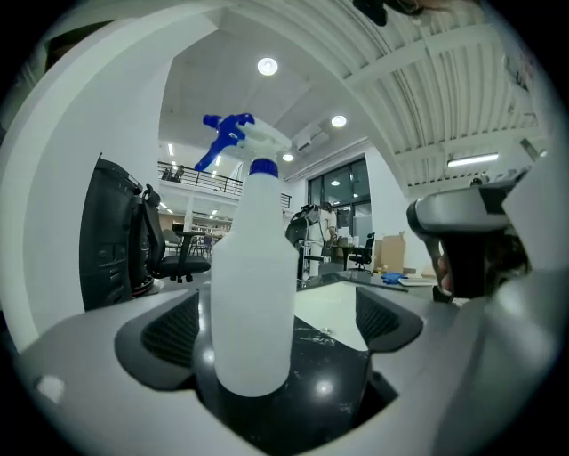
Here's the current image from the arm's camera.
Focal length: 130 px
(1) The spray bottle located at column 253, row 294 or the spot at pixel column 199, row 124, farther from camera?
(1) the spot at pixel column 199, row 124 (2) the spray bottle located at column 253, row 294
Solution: (1)
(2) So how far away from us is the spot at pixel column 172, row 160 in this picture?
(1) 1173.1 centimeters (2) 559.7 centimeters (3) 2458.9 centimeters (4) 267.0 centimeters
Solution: (2)
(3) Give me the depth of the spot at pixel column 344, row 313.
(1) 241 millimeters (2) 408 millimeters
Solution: (1)
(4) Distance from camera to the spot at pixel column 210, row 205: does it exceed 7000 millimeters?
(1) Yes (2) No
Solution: (2)
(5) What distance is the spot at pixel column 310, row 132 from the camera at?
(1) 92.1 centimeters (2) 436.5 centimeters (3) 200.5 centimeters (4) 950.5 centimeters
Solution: (2)
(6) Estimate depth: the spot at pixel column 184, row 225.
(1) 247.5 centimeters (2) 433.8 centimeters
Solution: (2)
